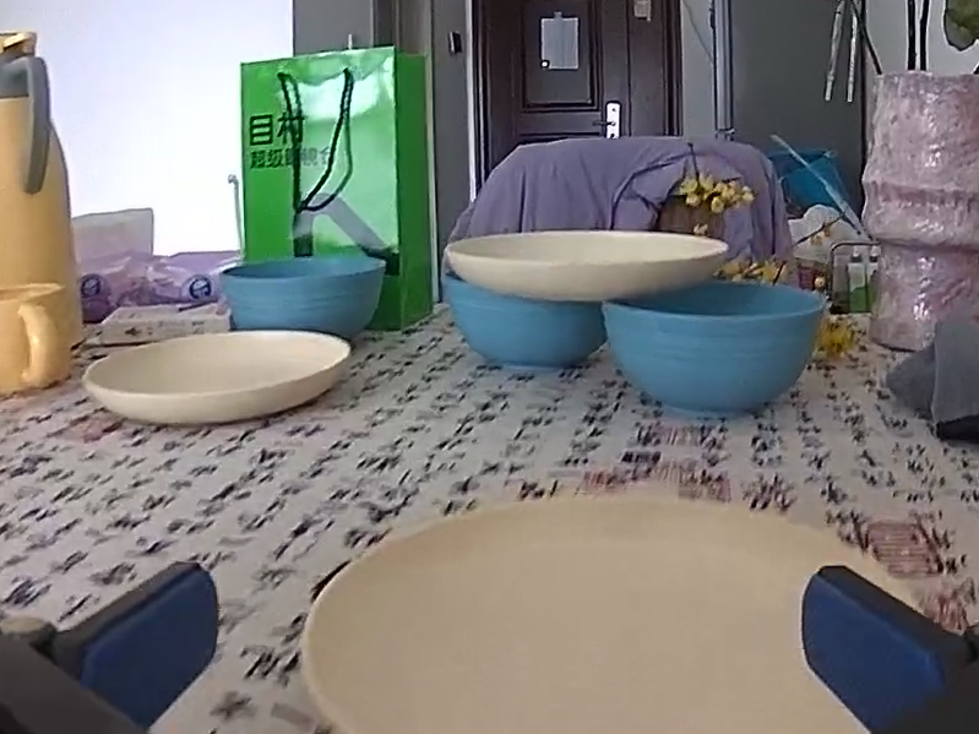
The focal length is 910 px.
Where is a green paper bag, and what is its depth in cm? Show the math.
Location: (330, 128)
Opposite edges: (241, 191), (429, 187)
Size in pixels = √((429 - 241)² + (191 - 187)²) = 188 px
Actual size ≈ 18.4 cm
Distance = focal length · actual size / size in pixels = 910 · 18.4 / 188 = 89.1 cm
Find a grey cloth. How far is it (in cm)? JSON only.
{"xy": [971, 382], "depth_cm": 48.4}
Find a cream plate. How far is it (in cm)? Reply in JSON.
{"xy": [561, 653], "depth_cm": 30.1}
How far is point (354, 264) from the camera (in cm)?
82.0
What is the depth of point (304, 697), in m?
0.274
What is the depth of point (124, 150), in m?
3.129
